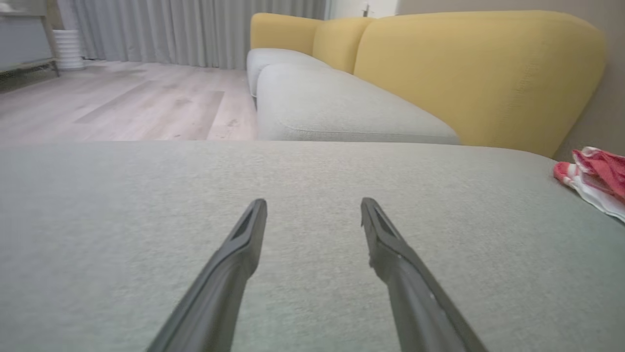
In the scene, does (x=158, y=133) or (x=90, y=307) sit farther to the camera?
(x=158, y=133)

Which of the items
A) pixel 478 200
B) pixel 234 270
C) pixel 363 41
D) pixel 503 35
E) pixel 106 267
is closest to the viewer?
pixel 234 270

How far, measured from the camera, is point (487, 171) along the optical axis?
355 mm

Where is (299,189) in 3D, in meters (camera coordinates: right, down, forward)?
(-0.014, 0.003, 0.251)

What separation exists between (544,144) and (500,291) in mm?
779

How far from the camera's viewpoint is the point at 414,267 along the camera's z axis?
0.070 metres

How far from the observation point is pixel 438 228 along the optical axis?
0.734 feet

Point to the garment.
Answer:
[593,176]

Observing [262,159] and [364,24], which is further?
[364,24]

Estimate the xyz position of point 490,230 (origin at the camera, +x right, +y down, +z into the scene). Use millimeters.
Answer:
(175, 43, 231)

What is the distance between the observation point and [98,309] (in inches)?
5.29

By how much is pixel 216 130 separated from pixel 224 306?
1.426 m

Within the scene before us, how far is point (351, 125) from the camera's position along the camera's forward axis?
1.963 ft

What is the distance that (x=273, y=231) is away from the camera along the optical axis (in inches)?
7.83

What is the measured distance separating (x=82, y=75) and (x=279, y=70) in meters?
2.236

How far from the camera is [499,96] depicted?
629 millimetres

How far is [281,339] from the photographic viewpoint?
13.5cm

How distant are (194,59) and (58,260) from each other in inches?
142.51
